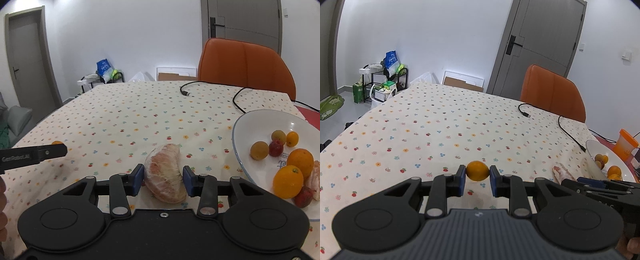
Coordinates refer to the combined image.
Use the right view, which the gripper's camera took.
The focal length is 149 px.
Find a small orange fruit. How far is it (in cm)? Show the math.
Pixel: (477, 171)
Edges: (477, 160), (477, 181)
Apparent size = 181 − 160 = 21 px
Physical size ≈ 2.1 cm
Depth = focal length × physical size ÷ apparent size = 149 × 2.1 ÷ 21 = 14.9 cm
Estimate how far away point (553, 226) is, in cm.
4.6
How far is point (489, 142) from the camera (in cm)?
27.2
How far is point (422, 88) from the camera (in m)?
0.427
